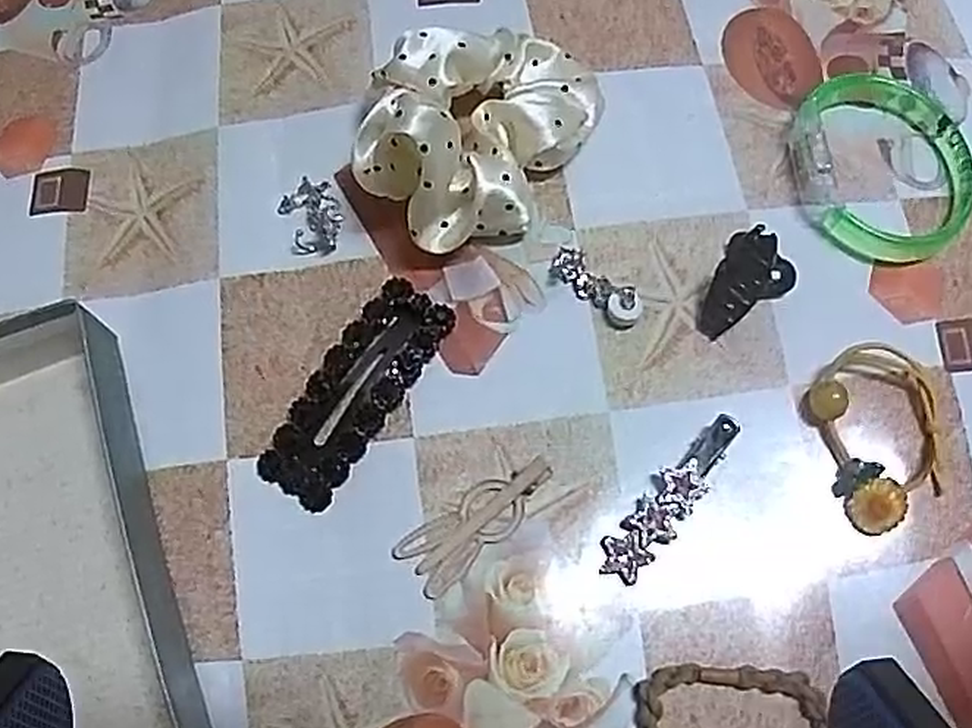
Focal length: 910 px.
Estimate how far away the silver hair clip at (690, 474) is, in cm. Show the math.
Physical span ≈ 6.6 cm
Edges: (609, 572), (735, 421)
Span in pixels = √((735 - 609)² + (572 - 421)²) = 197 px
Depth = focal length · physical span / span in pixels = 910 · 6.6 / 197 = 30.5 cm
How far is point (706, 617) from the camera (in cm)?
27.6
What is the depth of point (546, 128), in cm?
30.0
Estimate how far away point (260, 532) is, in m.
0.293
